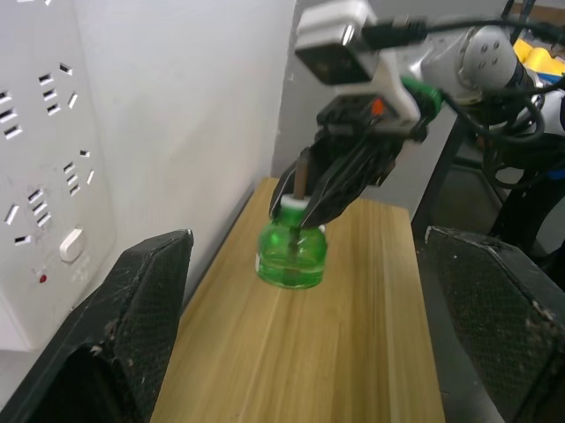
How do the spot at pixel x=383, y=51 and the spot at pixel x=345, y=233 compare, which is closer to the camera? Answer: Going with the spot at pixel x=383, y=51.
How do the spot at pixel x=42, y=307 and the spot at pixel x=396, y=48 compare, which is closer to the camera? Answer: Going with the spot at pixel x=42, y=307.
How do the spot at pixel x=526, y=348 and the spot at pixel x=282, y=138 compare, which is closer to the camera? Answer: Going with the spot at pixel x=526, y=348.
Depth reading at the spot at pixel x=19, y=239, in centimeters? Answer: It's about 13.6 centimeters away.
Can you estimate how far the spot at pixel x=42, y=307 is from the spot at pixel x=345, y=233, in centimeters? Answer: roughly 42.0 centimeters
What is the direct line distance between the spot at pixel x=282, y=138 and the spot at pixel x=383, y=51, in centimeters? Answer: About 52.1 centimeters.
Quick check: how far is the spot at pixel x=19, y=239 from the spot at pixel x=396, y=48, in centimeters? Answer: It's about 20.5 centimeters.
